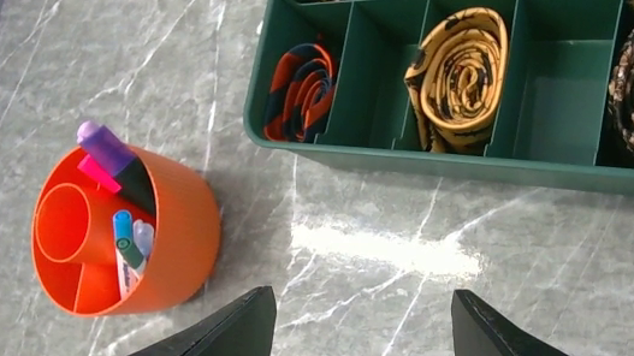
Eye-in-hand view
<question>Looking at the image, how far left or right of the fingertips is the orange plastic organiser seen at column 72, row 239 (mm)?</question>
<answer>left by 251 millimetres</answer>
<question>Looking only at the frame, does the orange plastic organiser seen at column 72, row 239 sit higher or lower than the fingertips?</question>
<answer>higher</answer>
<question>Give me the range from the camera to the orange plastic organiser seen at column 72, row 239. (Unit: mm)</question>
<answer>392 millimetres</answer>
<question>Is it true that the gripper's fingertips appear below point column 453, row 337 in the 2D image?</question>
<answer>no</answer>
